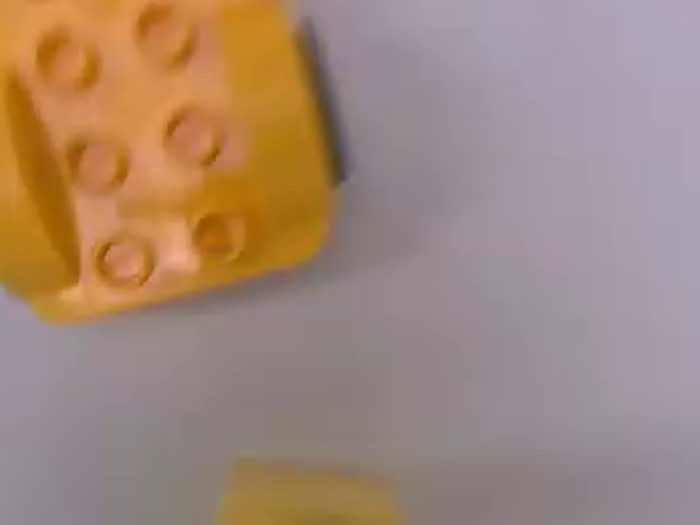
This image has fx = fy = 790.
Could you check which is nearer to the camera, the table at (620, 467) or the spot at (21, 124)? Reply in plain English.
In the comparison between the table at (620, 467) and the spot at (21, 124), the closer to the camera is the spot at (21, 124).
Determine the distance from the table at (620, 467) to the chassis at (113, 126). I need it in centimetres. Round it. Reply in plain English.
The chassis at (113, 126) lies at a distance from the table at (620, 467) of about 12 centimetres.
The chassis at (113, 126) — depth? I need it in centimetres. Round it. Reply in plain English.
The camera is separated from the chassis at (113, 126) by 13 centimetres.
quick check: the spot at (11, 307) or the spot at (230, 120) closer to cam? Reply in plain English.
Of the spot at (11, 307) and the spot at (230, 120), the camera is closer to the spot at (230, 120).
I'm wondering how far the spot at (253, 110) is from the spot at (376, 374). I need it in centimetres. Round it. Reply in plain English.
The distance from the spot at (376, 374) to the spot at (253, 110) is 6 centimetres.
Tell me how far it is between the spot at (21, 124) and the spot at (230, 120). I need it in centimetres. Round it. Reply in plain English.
A straight line from the spot at (21, 124) to the spot at (230, 120) would be 3 centimetres long.
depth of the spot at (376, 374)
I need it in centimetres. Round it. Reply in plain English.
The depth of the spot at (376, 374) is 16 centimetres.
